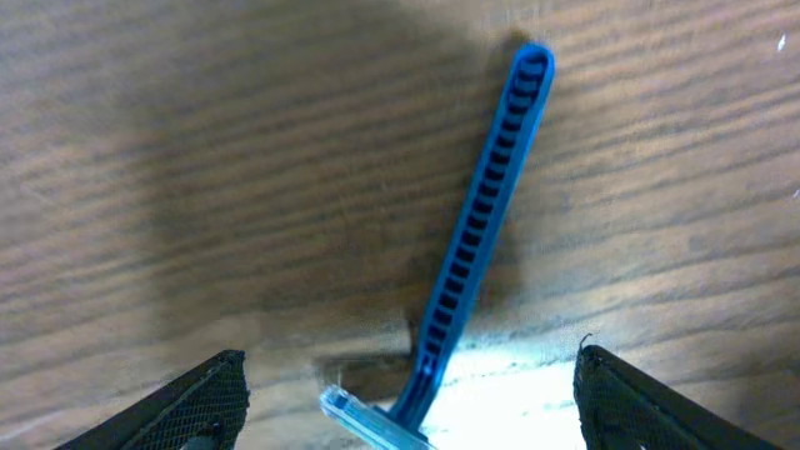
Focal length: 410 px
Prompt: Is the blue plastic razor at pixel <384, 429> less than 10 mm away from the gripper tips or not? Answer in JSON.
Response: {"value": false}

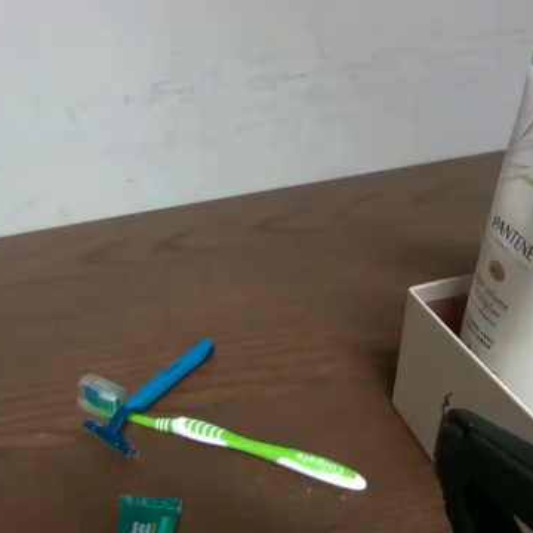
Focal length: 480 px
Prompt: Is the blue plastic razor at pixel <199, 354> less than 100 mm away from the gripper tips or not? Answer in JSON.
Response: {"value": false}

